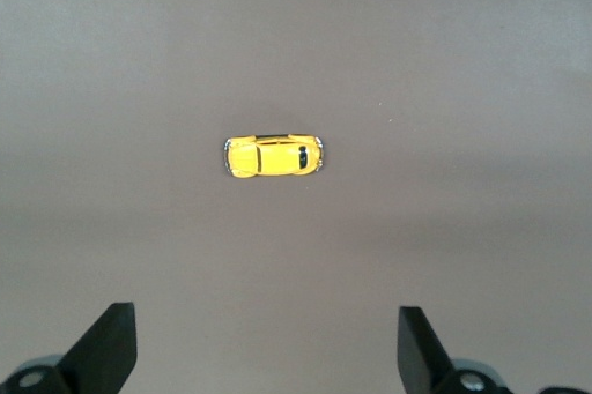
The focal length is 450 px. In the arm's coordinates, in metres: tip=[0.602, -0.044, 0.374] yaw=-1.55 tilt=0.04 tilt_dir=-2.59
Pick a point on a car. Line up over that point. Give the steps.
Car: pixel (275, 157)
Going straight down, the gripper lands at: (281, 161)
Gap right in the picture ≈ -0.006 m
Gap up in the picture ≈ 0.005 m
Picture right, in the arm's axes = (cos(yaw), sin(yaw)) = (cos(-1.55), sin(-1.55)) = (0.021, -1.000)
Picture up, in the arm's axes = (-sin(yaw), cos(yaw)) = (1.000, 0.021)
Move = gap right × picture right + gap up × picture up = -0.006 × (0.021, -1.000) + 0.005 × (1.000, 0.021) = (0.005, 0.006) m
Target = tip + move = (0.602, -0.044) + (0.005, 0.006) = (0.607, -0.038) m
Distance to move = √(0.005² + 0.006²) = 0.008 m
Lined up to begin with (within 0.02 m)? 0.008 < 0.02, so yes
